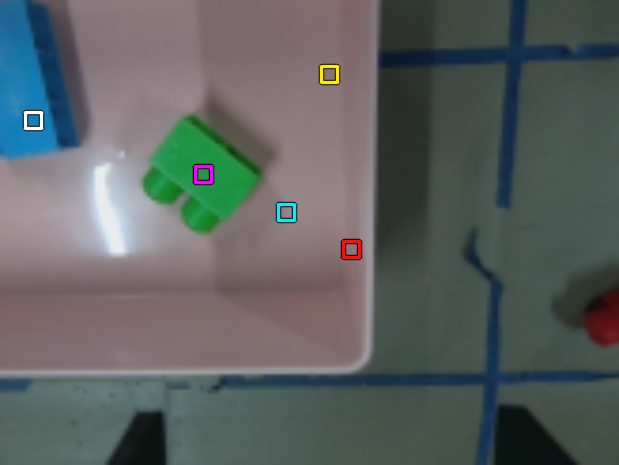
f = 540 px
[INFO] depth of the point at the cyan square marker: 38.5 centimeters
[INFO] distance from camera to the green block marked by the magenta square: 34.4 centimeters
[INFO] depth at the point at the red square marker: 35.6 centimeters
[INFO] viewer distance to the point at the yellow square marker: 36.2 centimeters
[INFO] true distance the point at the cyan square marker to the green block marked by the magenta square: 7.0 centimeters
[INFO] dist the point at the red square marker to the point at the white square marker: 21.9 centimeters
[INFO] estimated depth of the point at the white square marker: 33.5 centimeters
